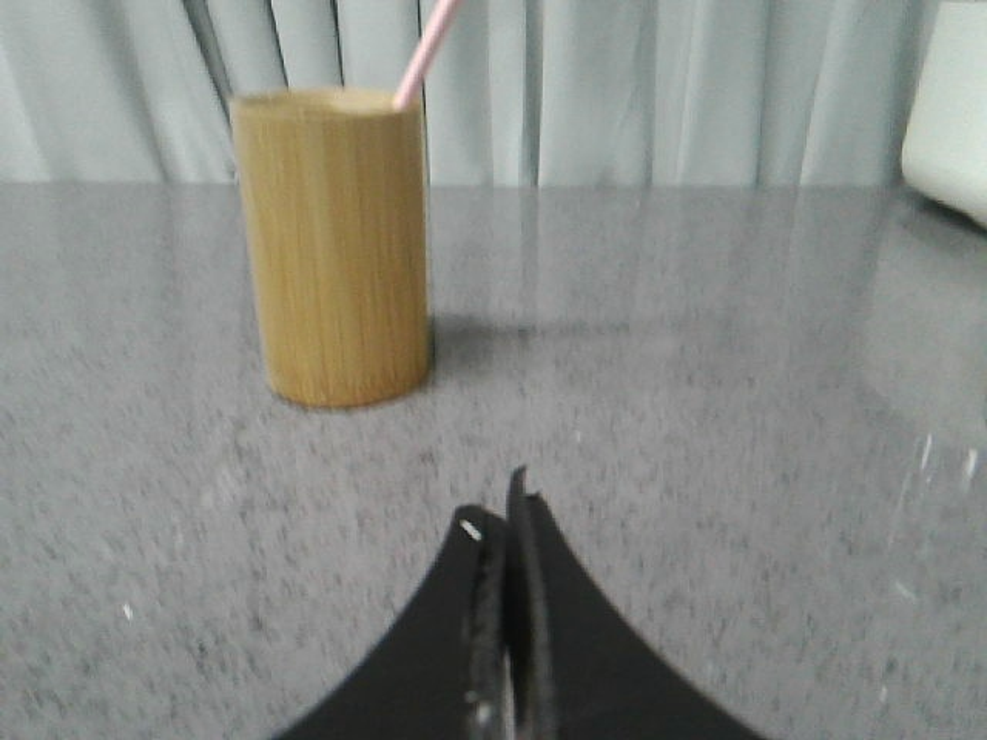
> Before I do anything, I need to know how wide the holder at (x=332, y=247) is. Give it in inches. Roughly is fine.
I'd put it at 3 in.
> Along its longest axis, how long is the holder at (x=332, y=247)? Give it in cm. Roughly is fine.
About 15 cm.
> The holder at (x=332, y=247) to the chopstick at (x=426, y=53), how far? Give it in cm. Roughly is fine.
Roughly 9 cm.
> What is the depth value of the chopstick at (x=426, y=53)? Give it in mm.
Close to 325 mm.
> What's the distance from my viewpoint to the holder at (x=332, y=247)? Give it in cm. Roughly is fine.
It's 32 cm away.
